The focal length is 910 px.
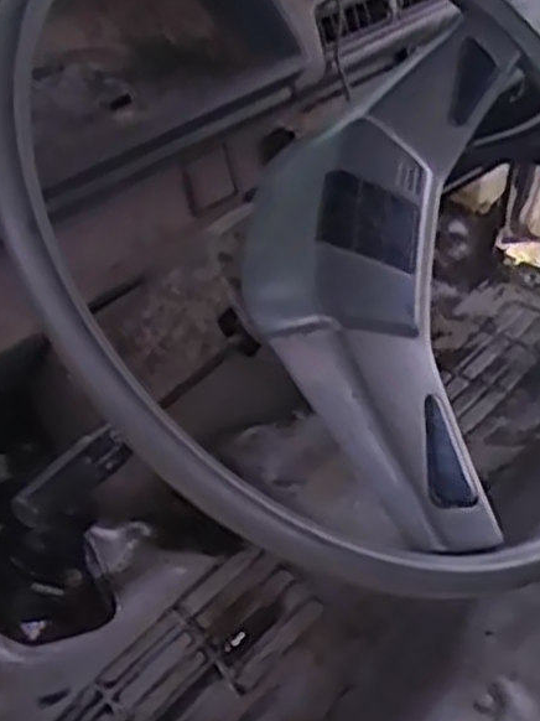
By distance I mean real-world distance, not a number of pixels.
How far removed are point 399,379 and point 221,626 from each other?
738 mm

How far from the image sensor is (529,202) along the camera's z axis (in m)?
1.727

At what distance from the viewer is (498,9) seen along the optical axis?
0.575 metres

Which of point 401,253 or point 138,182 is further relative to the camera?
point 138,182

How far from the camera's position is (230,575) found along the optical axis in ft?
3.748

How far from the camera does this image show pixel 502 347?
1.506 meters

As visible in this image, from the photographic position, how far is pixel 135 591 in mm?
1112

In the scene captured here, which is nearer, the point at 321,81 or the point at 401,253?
the point at 401,253

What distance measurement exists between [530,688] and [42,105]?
0.602 m

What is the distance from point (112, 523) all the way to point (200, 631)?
18.3cm

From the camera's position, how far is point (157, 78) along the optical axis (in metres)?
0.665

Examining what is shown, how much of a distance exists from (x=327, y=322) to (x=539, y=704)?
18.95 inches

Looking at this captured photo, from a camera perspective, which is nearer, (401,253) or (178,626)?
(401,253)

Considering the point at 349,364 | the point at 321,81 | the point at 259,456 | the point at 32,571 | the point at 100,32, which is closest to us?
the point at 349,364

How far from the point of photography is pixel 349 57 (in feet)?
2.544

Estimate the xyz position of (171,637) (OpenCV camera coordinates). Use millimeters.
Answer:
(-119, 333, 1072)

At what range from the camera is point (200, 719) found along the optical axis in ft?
3.284

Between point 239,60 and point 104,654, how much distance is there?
0.689m

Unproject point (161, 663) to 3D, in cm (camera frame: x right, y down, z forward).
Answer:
(-12.9, 35.8, 104.9)

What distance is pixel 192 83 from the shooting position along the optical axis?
67.0 centimetres

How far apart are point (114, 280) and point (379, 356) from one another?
305mm

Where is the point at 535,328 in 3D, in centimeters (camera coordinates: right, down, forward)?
(45.1, -5.3, 154.0)

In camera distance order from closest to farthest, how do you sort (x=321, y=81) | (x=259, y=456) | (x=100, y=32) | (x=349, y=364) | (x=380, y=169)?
(x=349, y=364)
(x=380, y=169)
(x=100, y=32)
(x=321, y=81)
(x=259, y=456)
